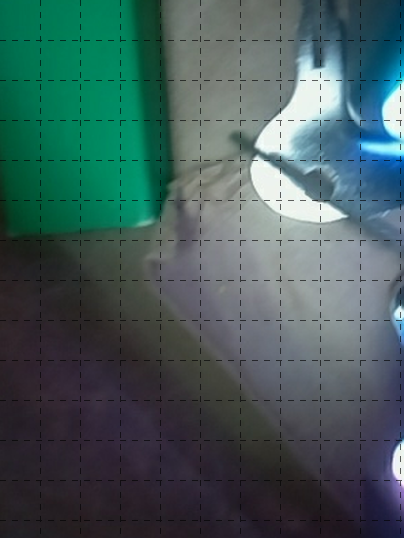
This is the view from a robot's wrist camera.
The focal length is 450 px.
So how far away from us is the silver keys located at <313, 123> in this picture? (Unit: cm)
7.7 centimetres
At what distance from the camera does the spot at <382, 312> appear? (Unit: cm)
7.9 centimetres
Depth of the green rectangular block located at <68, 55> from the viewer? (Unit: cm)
7.9 centimetres
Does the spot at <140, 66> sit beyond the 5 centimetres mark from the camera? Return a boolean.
True
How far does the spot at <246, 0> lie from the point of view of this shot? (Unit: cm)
8.0 centimetres
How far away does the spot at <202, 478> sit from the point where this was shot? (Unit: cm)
8.7 centimetres
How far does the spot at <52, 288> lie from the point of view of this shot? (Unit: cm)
9.5 centimetres
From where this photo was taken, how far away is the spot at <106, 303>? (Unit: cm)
9.4 centimetres
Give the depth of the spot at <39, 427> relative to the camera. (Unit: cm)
7.9 centimetres
